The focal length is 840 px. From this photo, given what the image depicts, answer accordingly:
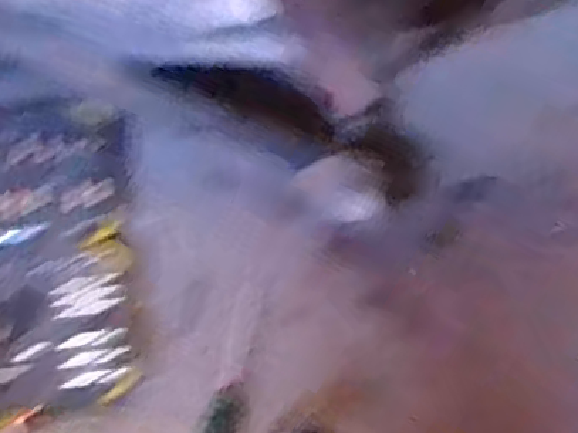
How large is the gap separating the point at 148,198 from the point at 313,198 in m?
0.168

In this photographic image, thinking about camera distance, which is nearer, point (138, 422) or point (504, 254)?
point (138, 422)

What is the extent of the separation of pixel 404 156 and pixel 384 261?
11.0cm

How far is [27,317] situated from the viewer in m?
0.809

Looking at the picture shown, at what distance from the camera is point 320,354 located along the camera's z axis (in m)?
0.834

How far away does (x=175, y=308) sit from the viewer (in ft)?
2.718

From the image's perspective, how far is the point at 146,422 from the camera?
79.8 cm

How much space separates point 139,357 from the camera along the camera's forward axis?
812mm

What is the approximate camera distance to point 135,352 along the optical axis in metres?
0.812

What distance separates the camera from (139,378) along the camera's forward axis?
808mm

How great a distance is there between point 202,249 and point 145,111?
0.498 feet

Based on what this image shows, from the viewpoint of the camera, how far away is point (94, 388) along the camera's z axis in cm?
79.6

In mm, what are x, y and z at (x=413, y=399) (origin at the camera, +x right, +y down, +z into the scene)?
(121, 179, 830)

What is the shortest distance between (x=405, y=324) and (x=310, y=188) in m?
0.168

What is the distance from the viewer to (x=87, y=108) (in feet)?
2.799

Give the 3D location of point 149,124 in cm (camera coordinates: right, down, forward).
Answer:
(-14.2, -9.4, 84.8)

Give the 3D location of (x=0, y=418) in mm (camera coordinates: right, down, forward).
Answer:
(-272, 191, 775)

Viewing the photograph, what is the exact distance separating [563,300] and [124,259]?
445mm

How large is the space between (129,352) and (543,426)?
1.324 feet
